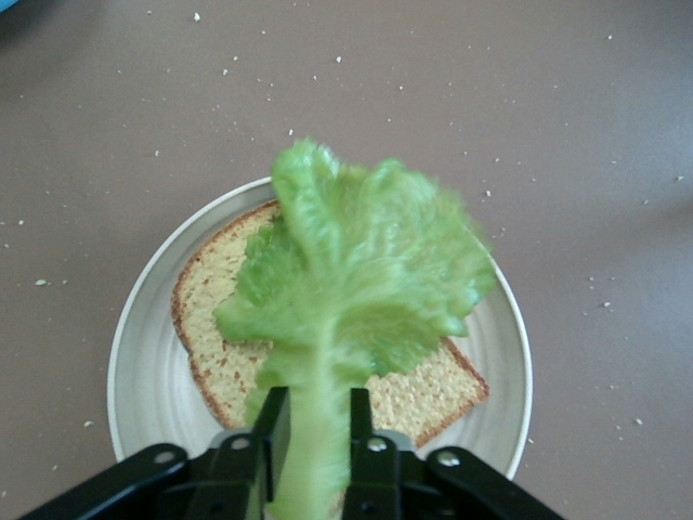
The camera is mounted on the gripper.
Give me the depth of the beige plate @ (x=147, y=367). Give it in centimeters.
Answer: Depth: 19.2 cm.
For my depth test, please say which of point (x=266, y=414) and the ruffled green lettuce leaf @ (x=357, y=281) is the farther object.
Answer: The ruffled green lettuce leaf @ (x=357, y=281) sits farther back.
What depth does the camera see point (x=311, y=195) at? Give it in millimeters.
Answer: Point (x=311, y=195) sits about 187 mm away.
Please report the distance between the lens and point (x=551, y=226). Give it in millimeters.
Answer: That's 259 mm.
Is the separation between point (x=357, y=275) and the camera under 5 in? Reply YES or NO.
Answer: NO.
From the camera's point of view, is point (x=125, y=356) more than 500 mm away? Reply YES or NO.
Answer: NO.
